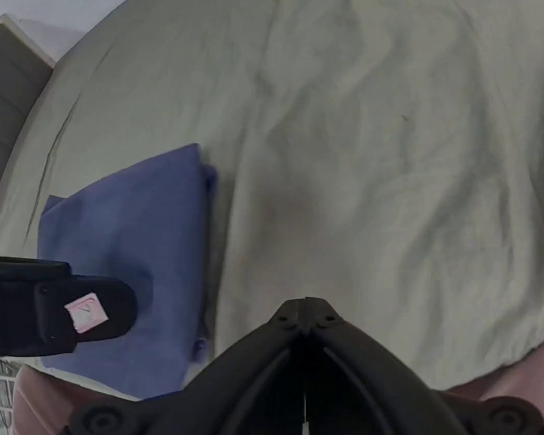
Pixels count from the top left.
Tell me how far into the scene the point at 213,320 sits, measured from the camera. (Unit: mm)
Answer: The depth is 214 mm.
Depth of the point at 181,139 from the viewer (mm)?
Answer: 299 mm from the camera.
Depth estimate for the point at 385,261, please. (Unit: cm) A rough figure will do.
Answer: 18 cm from the camera.
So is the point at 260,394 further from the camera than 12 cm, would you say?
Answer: No
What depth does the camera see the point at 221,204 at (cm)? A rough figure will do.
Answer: It's about 24 cm away.
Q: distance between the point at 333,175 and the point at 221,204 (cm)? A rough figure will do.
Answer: They're about 10 cm apart.
